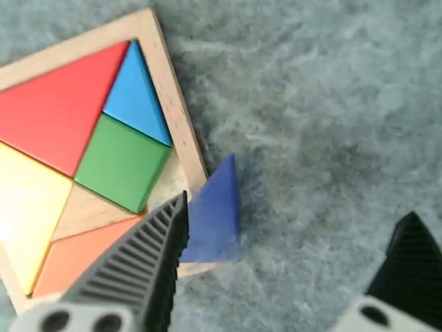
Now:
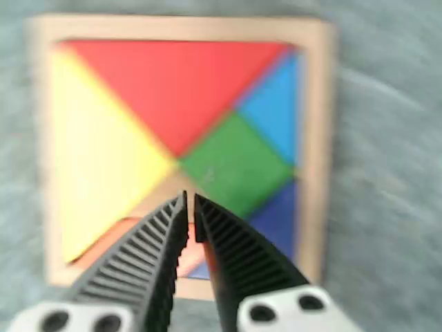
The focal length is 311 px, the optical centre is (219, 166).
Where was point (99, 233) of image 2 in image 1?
[38, 260]
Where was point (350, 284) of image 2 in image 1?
[264, 226]
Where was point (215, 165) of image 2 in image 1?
[102, 169]
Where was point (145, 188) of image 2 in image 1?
[56, 210]
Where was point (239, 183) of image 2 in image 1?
[127, 176]
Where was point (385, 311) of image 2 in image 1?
[304, 239]
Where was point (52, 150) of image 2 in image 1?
out of view
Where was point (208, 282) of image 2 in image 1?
hidden
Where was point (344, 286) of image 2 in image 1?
[260, 229]
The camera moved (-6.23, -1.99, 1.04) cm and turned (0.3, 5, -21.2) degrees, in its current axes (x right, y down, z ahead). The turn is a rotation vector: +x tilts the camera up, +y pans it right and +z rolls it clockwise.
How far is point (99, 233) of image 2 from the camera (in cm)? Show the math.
In image 1: (38, 260)
Lens distortion: small
Without the rotation = (38, 260) rotated by (-0.3, -5, 21.2) degrees = (-24, 186)
Shift in x = -24 - 99 = -123 px
Pixels from centre = -24 - 219 = -243 px
Depth = (focal length × move right - pixels from centre × move ahead) / shift = (311 × (-6.23) - (-243) × 1.04) / (-123) = (-1937.53 - (-252.72)) / (-123) = -1684.81 / (-123) = 13.7 cm
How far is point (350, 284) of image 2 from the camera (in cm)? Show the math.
In image 1: (264, 226)
Lens distortion: small
Without the rotation = (264, 226) rotated by (-0.3, -5, 21.2) degrees = (212, 235)
Shift in x = 212 - 350 = -138 px
Pixels from centre = 212 - 219 = -7 px
Depth = (focal length × move right - pixels from centre × move ahead) / shift = (311 × (-6.23) - (-7) × 1.04) / (-138) = (-1937.53 - (-7.28)) / (-138) = -1930.25 / (-138) = 14.0 cm
